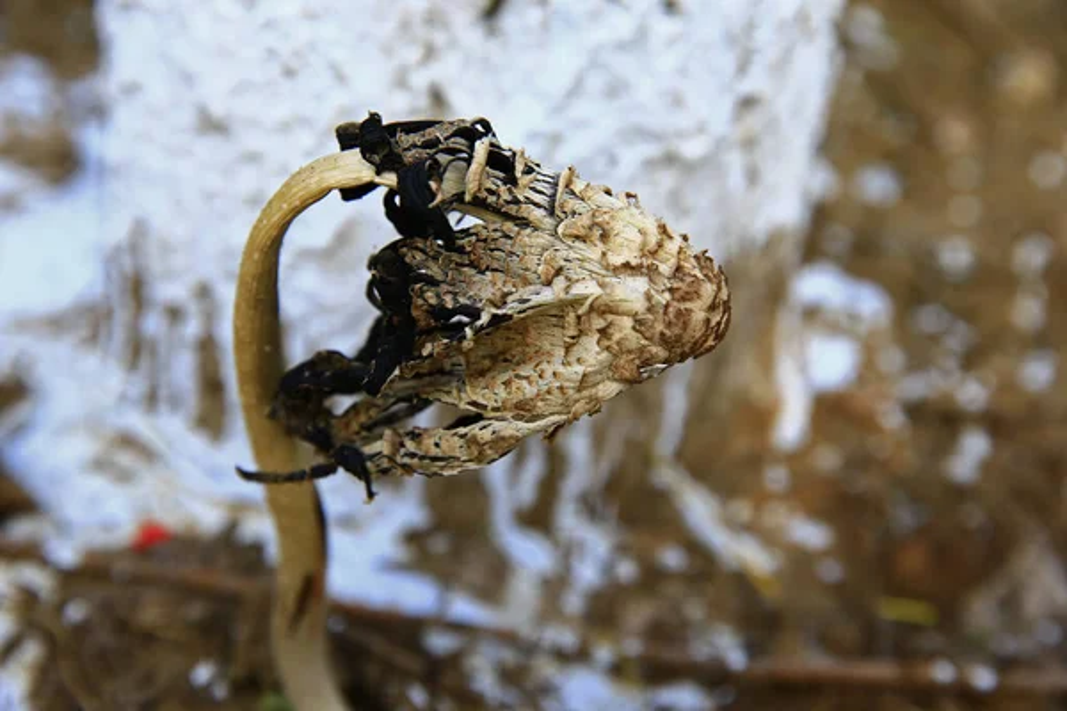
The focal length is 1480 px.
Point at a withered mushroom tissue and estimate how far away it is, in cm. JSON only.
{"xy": [495, 306], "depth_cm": 22.2}
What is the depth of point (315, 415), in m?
0.260
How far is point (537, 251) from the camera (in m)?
0.223
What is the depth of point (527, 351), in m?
0.230
